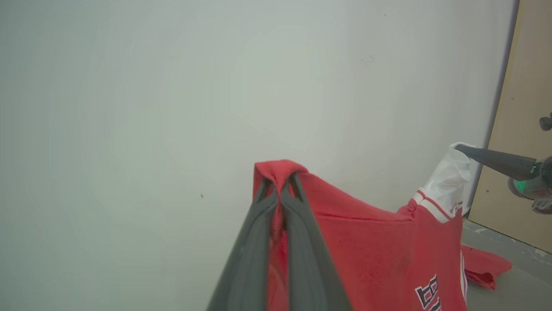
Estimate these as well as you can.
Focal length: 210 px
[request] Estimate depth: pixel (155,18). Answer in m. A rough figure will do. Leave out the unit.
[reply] 0.31
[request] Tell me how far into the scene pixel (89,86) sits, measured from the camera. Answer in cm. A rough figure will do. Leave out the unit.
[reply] 29
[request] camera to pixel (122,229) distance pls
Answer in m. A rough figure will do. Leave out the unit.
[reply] 0.35
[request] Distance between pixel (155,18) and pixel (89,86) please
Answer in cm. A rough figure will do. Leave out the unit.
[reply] 14
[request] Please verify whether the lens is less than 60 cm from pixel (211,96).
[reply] yes
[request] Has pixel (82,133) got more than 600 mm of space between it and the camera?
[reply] no
